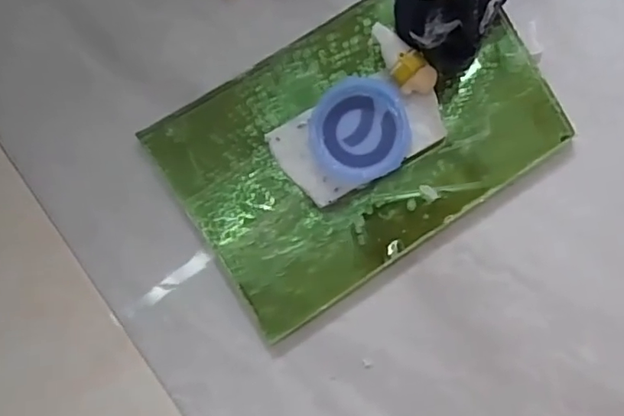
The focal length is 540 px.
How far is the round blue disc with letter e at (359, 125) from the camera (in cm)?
14.6
